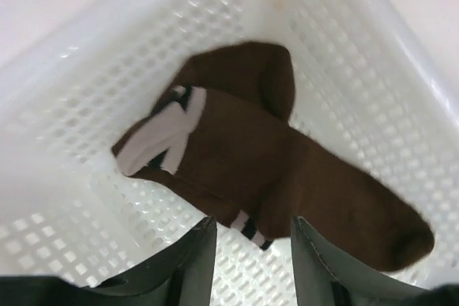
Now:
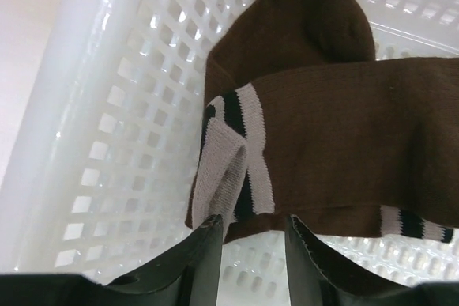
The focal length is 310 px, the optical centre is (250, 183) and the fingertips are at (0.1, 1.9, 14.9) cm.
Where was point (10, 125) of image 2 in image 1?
out of view
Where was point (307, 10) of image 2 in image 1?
[266, 68]
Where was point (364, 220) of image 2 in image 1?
[225, 212]
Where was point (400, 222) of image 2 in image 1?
[244, 224]
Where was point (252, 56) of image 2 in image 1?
[218, 73]
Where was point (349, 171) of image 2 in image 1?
[233, 177]
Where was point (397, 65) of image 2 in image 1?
[296, 134]
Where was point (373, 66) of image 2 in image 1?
[283, 126]
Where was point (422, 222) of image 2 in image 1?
[255, 230]
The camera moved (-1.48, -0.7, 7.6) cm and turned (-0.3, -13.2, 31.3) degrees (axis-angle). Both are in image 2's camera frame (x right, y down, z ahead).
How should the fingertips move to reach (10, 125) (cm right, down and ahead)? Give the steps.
Same point in image 1: out of view, so can't triangulate
Depth by eye ≈ 20.3 cm
Right of the camera ≈ -16.0 cm
Down from the camera ≈ -3.9 cm
From the fingertips = (right, down, depth) - fingertips = (-16.0, -3.9, 20.3) - (0.1, 1.9, 14.9) = (-16.1, -5.8, 5.4) cm
If I closed now, would that point be between the fingertips? no
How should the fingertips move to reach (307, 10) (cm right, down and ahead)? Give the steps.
Same point in image 1: (266, 68)
Lens distortion: small
Corrected for the turn = (266, 68) rotated by (0.3, 13.2, -31.3) degrees = (271, 54)
Disparity in y = 54 - 10 = 44 px
Pixels from centre = 54 - 183 = -129 px
Depth = (focal length · move down - pixels from centre · move ahead) / disparity = (310 · (-0.7) - (-129) · 7.6) / 44 = (-217 - (-980.4)) / 44 = 763.4 / 44 = 17.3 cm
Right of the camera = (x - centre x) · depth / focal length = (307 - 250) · 17.3 / 310 = 3.2 cm
Down from the camera = (y - centre y) · depth / focal length = (10 - 183) · 17.3 / 310 = -9.7 cm
From the fingertips = (right, down, depth) - fingertips = (3.2, -9.7, 17.3) - (0.1, 1.9, 14.9) = (3.1, -11.6, 2.4) cm
If I closed now, would that point be between the fingertips? no
